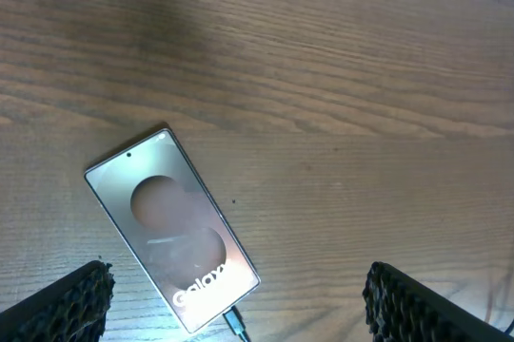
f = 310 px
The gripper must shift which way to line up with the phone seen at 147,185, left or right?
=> left
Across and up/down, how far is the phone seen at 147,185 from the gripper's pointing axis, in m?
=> 0.078 left; 0.052 down
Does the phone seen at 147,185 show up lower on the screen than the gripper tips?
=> no
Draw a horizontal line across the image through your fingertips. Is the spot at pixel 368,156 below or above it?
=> above
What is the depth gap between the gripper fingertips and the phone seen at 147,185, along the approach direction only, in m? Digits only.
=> 0.155
